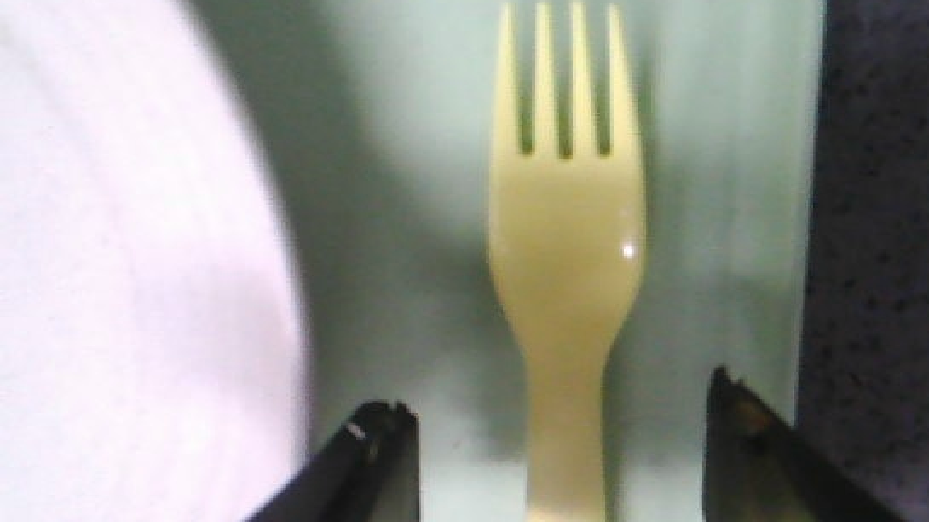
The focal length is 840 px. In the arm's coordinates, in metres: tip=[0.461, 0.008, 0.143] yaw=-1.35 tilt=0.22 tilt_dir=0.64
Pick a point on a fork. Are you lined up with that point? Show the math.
Fork: pixel (565, 352)
Where the gripper would land: (573, 395)
Offset right in the image ~ -0.001 m
Offset up in the image ~ 0.007 m
Image right, in the arm's axes = (cos(yaw), sin(yaw)) = (cos(-1.35), sin(-1.35)) = (0.219, -0.976)
Image up, in the arm's axes = (-sin(yaw), cos(yaw)) = (0.976, 0.219)
Move = offset right * image right + offset up * image up = -0.001 * (0.219, -0.976) + 0.007 * (0.976, 0.219) = (0.007, 0.003) m
New position = tip + move = (0.461, 0.008) + (0.007, 0.003) = (0.468, 0.011) m
Length of the move = sqrt(0.007**2 + 0.003**2) = 0.008 m
Lined up (within 0.02 m)? 0.008 < 0.02, so yes
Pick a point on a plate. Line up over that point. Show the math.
Plate: pixel (120, 284)
Where the gripper would land: (573, 395)
Offset right in the image ~ -0.079 m
Offset up in the image ~ 0.020 m
Image right, in the arm's axes = (cos(yaw), sin(yaw)) = (cos(-1.35), sin(-1.35)) = (0.219, -0.976)
Image up, in the arm's axes = (-sin(yaw), cos(yaw)) = (0.976, 0.219)
Move = offset right * image right + offset up * image up = -0.079 * (0.219, -0.976) + 0.020 * (0.976, 0.219) = (0.002, 0.081) m
New position = tip + move = (0.461, 0.008) + (0.002, 0.081) = (0.463, 0.089) m
Length of the move = sqrt(0.002**2 + 0.081**2) = 0.081 m
Lined up before moving (within 0.02 m)? 0.081 >= 0.02, so no
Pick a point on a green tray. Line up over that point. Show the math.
Green tray: pixel (716, 96)
Where the gripper would land: (573, 395)
Offset right in the image ~ 0.023 m
Offset up in the image ~ 0.049 m
Image right, in the arm's axes = (cos(yaw), sin(yaw)) = (cos(-1.35), sin(-1.35)) = (0.219, -0.976)
Image up, in the arm's axes = (-sin(yaw), cos(yaw)) = (0.976, 0.219)
Move = offset right * image right + offset up * image up = 0.023 * (0.219, -0.976) + 0.049 * (0.976, 0.219) = (0.053, -0.012) m
New position = tip + move = (0.461, 0.008) + (0.053, -0.012) = (0.514, -0.004) m
Length of the move = sqrt(0.053**2 + (-0.012)**2) = 0.054 m
Lined up before moving (within 0.02 m)? 0.054 >= 0.02, so no
